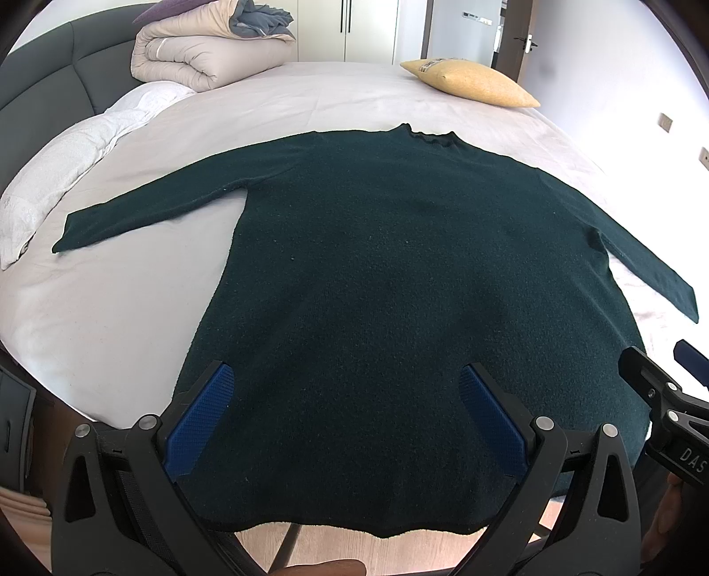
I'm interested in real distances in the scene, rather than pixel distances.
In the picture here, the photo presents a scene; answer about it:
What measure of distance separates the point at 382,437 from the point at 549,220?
1.029ft

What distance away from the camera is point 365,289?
0.673 feet

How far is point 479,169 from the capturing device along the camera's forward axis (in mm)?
325

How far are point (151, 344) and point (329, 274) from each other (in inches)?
6.30

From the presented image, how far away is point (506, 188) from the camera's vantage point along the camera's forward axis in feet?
0.972

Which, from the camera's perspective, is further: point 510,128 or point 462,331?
point 510,128

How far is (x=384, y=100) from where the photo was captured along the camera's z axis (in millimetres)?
550

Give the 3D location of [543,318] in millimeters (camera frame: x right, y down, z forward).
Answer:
(169, 27, 190)

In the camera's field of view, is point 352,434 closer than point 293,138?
Yes

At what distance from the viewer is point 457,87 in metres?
0.585

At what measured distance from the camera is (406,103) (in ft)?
1.766

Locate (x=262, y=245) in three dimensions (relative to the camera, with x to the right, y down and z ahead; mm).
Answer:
(-73, -36, 233)

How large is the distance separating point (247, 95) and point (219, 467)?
84.9 cm

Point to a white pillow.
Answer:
(58,177)

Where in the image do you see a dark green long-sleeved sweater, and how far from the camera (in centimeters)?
(399, 275), 21.4 centimeters

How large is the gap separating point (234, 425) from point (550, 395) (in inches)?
8.72

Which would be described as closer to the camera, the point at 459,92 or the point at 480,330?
the point at 480,330

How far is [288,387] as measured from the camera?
161mm

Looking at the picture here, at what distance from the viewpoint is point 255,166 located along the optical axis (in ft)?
1.024
